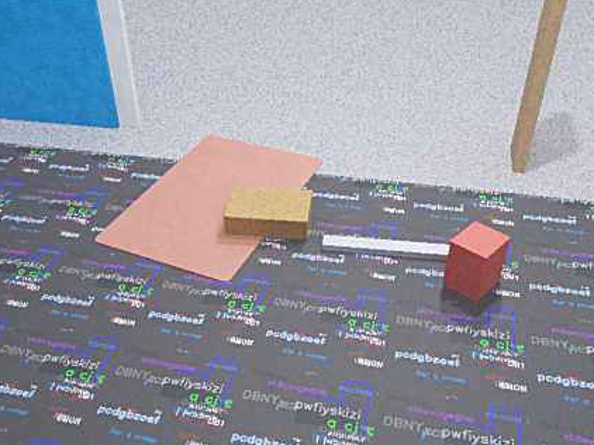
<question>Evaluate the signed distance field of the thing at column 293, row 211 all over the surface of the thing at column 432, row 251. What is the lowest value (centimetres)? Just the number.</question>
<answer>3</answer>
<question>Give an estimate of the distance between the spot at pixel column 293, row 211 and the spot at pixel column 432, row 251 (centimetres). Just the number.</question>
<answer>23</answer>
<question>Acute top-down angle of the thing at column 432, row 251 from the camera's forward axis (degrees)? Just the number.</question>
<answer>83</answer>
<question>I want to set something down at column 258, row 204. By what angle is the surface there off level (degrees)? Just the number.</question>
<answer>0</answer>
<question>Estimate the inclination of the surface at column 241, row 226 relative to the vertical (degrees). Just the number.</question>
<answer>0</answer>
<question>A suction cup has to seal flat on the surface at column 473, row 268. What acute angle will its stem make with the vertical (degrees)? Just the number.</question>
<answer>90</answer>
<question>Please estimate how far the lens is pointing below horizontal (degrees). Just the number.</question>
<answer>36</answer>
